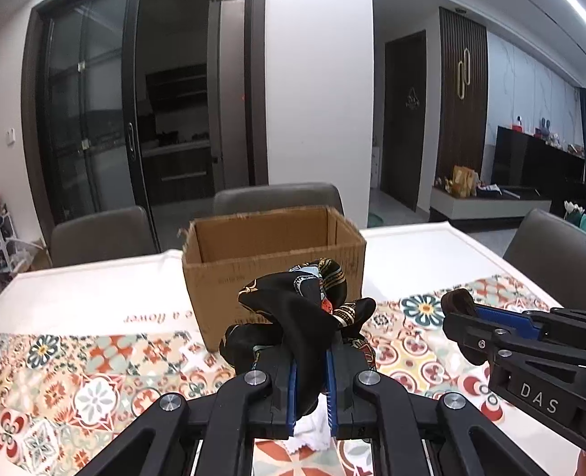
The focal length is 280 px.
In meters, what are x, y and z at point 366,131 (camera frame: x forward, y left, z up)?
(1.418, -0.399, 0.593)

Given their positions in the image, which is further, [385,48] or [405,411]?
[385,48]

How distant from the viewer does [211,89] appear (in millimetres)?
1412

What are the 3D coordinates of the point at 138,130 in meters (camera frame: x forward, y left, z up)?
(1.299, 0.874, 0.608)

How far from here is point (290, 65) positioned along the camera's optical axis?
120.9 centimetres

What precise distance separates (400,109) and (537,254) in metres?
2.967

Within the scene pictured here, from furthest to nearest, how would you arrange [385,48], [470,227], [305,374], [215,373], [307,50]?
[385,48]
[470,227]
[307,50]
[215,373]
[305,374]

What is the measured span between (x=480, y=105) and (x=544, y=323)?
3.019 m

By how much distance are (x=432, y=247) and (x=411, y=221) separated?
7.215ft

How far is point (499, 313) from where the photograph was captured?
0.133m

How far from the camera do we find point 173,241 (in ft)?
7.661

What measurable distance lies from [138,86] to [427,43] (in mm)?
3333

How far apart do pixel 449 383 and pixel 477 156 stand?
292.5cm

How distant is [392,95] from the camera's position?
303.0cm

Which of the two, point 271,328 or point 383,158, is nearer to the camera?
point 271,328

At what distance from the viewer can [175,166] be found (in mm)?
3088

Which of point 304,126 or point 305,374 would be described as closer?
point 305,374

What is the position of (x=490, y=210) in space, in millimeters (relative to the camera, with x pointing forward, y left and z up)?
(2206, -1924, 301)

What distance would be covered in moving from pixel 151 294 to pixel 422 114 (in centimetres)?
296.9

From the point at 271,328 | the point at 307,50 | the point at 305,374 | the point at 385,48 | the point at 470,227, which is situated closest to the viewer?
the point at 305,374

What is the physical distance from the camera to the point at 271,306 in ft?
0.342

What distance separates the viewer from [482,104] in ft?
6.936

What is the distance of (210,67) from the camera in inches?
53.14
